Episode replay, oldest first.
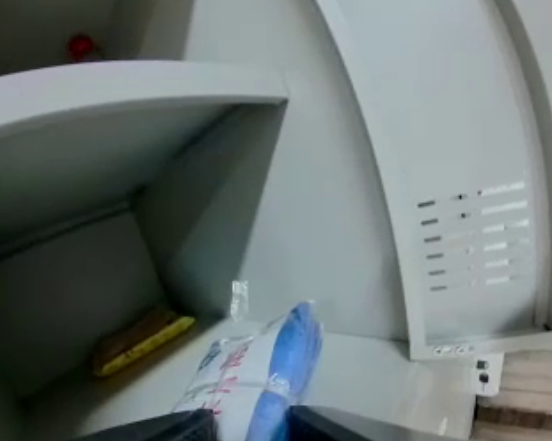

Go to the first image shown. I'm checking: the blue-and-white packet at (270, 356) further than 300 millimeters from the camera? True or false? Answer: false
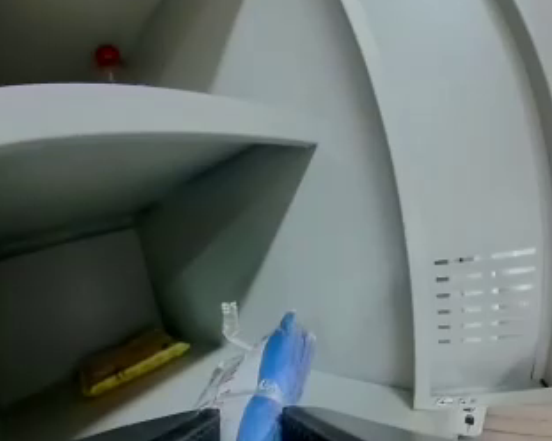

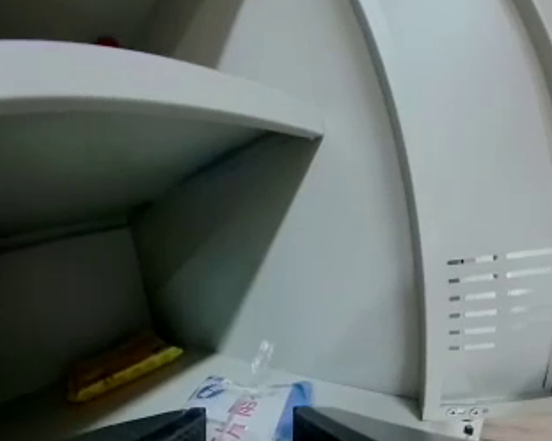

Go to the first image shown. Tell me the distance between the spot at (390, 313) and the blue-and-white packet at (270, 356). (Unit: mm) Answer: ~116 millimeters
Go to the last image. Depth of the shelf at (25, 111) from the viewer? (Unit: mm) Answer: ~62 millimeters
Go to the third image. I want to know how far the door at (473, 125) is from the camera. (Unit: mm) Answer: ~133 millimeters
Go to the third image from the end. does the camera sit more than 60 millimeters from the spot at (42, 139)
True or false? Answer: true
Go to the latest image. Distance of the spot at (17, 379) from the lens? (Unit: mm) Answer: ~206 millimeters
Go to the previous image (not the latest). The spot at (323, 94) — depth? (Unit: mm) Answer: ~189 millimeters
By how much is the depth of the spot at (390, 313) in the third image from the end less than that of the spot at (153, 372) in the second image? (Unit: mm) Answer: 71 millimeters
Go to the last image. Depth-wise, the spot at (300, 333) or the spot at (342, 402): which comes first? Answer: the spot at (342, 402)
